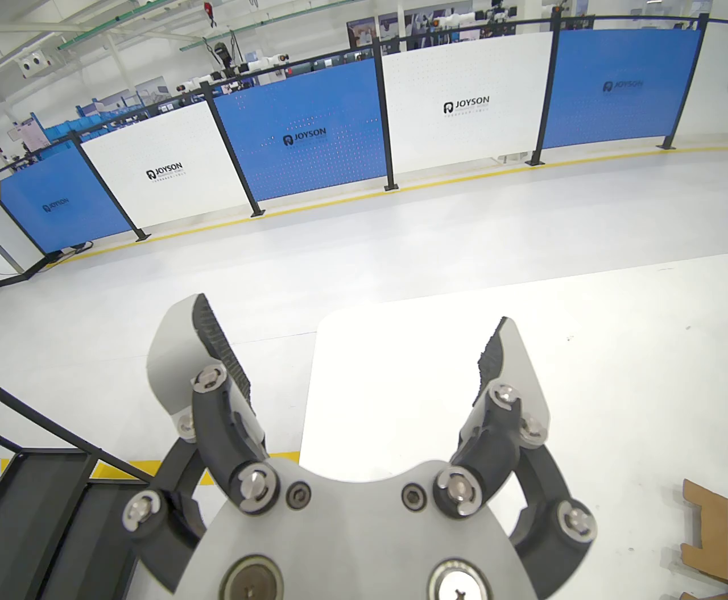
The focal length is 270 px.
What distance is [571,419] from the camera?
12.00 inches

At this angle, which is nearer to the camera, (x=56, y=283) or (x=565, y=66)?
(x=565, y=66)

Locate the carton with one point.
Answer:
(703, 528)

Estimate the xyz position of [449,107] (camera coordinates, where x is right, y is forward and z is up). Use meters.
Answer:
(0.849, 2.366, 1.794)

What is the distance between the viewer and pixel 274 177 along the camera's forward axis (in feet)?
9.02

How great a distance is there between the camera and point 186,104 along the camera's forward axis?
7.617 ft

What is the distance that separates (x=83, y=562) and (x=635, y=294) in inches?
59.36

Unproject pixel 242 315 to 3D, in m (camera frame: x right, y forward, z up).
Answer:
(-0.719, 1.735, -0.054)

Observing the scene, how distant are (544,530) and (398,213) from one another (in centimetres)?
245.1

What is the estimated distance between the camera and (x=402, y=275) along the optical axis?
1.75 meters

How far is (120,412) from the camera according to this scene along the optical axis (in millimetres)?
1311

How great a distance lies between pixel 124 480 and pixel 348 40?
221.37 inches

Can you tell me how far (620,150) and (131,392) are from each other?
452.3cm

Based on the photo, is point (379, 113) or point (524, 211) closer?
point (524, 211)

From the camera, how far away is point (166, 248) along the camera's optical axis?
8.837ft

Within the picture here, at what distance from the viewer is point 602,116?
2372 mm

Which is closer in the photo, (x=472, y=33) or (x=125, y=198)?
(x=472, y=33)

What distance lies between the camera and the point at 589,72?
2.12 metres
